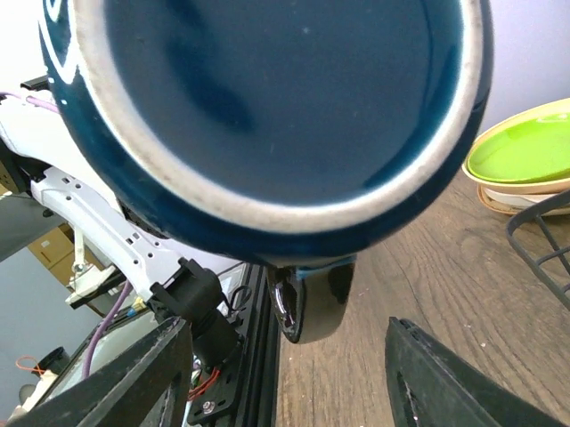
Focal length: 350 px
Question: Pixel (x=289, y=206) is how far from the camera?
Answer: Approx. 2.3 in.

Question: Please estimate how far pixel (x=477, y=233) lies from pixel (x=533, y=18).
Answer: Approx. 17.3 in.

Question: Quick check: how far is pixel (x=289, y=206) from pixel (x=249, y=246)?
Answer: Approx. 0.4 in.

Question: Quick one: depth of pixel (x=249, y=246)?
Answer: Approx. 2.3 in.

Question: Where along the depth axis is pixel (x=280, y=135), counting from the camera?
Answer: Approx. 2.4 in.

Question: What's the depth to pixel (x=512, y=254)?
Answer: Approx. 14.6 in.

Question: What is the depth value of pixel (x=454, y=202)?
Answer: Approx. 20.5 in.

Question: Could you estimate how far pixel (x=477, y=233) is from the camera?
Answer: Approx. 17.0 in.

